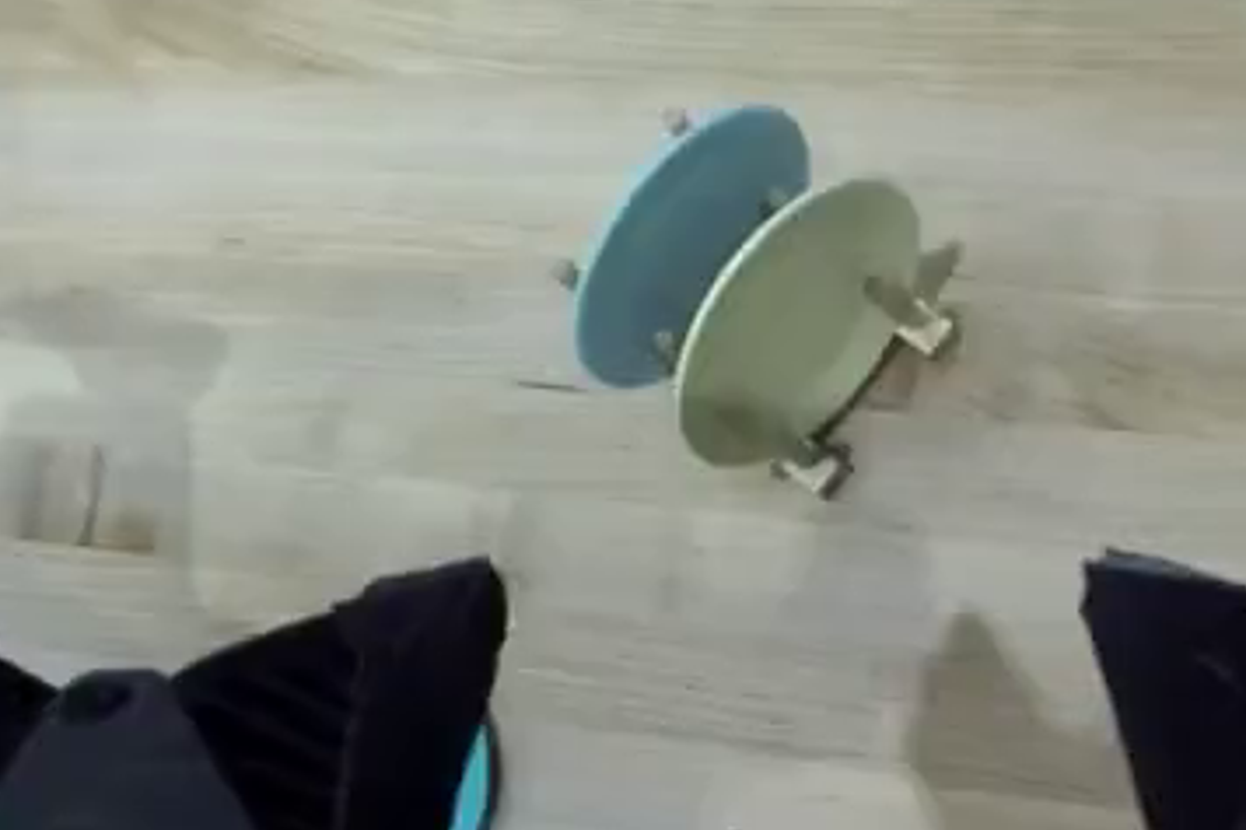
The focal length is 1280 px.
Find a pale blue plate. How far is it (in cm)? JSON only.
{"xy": [670, 236], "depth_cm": 42.1}
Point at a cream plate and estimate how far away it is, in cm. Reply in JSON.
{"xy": [789, 320], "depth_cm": 43.5}
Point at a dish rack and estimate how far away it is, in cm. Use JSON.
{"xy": [841, 411], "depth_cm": 49.2}
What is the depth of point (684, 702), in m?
0.50
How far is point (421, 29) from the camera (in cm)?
57.6
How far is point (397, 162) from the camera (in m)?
0.57
